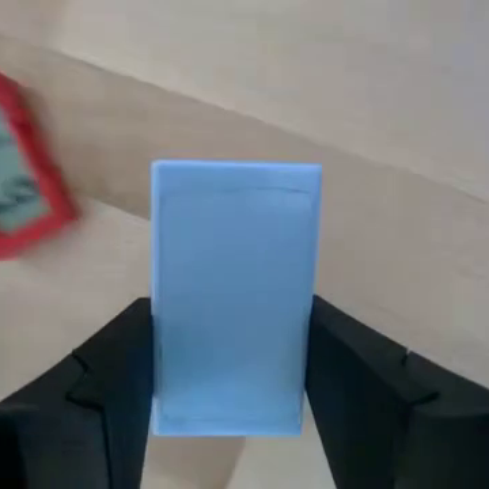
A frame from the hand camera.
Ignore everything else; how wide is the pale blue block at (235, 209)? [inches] 1.3in
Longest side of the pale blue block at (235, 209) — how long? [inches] 2.3in
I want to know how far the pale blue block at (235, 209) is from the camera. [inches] 3.5in
